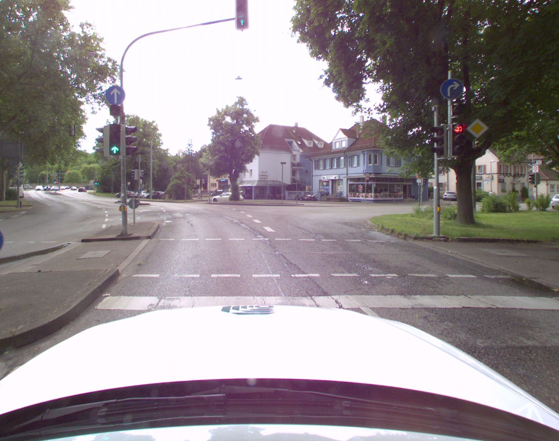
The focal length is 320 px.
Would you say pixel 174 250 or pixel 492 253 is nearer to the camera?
pixel 174 250

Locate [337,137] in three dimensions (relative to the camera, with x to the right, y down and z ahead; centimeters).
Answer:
(859, -1252, 4929)

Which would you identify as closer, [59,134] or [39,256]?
[39,256]

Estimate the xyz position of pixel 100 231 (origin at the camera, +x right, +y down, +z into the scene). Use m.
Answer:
(-6.75, 0.42, 11.52)

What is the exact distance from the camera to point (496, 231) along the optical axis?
12.5m

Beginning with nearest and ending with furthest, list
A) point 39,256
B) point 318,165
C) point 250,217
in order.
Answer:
1. point 39,256
2. point 250,217
3. point 318,165

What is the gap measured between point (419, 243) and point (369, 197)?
3558 cm

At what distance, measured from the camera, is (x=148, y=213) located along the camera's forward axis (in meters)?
19.6

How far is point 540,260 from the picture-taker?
7770mm

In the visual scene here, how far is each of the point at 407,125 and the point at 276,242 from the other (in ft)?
27.6

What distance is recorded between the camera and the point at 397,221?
15.9 meters

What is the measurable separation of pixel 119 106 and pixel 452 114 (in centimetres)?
1304

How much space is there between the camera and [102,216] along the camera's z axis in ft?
56.2

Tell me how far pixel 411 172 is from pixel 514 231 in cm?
431

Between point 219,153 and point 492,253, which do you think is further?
point 219,153

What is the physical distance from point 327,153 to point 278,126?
16.6 meters

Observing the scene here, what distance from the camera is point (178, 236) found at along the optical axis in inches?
396

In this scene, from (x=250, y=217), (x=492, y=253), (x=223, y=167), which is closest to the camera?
(x=492, y=253)

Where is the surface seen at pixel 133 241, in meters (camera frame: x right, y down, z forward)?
(-4.23, 0.60, 8.91)

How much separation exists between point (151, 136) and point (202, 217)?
5733cm

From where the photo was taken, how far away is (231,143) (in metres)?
34.4

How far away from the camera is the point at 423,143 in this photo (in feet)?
45.4

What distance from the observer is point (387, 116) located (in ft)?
56.1
